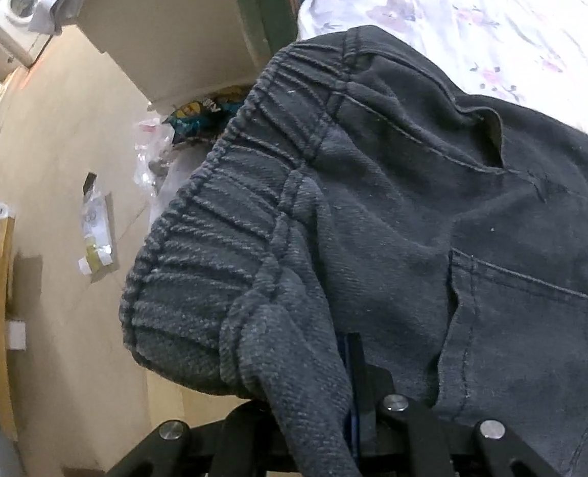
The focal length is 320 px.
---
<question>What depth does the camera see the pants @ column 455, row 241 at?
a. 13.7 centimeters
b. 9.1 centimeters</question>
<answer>a</answer>
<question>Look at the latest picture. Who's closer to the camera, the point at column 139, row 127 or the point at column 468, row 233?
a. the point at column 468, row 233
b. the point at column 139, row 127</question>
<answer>a</answer>
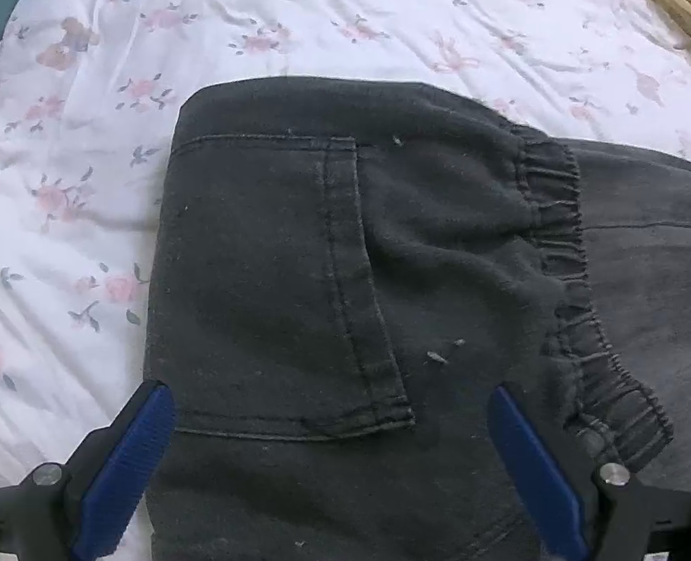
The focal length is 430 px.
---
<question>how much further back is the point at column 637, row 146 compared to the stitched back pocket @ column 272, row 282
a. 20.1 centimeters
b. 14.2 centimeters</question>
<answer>b</answer>
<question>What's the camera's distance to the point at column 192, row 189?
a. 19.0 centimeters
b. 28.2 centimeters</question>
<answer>a</answer>
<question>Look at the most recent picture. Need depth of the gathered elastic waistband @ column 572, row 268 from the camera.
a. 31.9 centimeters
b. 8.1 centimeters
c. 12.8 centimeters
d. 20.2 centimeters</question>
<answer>d</answer>
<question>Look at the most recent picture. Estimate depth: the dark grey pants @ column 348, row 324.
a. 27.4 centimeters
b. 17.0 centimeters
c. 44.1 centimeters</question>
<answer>b</answer>
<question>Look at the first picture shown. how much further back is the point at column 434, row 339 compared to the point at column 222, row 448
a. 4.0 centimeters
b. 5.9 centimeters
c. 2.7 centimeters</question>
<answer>b</answer>
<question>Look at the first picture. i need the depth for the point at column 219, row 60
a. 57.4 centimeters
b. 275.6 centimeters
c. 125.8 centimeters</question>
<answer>a</answer>
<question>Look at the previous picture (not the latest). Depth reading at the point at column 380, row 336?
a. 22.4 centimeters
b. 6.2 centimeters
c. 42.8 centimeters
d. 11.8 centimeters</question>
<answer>d</answer>
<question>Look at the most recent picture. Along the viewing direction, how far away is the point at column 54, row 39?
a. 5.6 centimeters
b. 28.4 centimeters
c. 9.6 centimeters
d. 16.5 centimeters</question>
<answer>b</answer>
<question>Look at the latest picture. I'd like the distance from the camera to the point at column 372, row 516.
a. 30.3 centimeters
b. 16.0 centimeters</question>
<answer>b</answer>
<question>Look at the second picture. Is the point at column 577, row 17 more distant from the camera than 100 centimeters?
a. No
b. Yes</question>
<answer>a</answer>
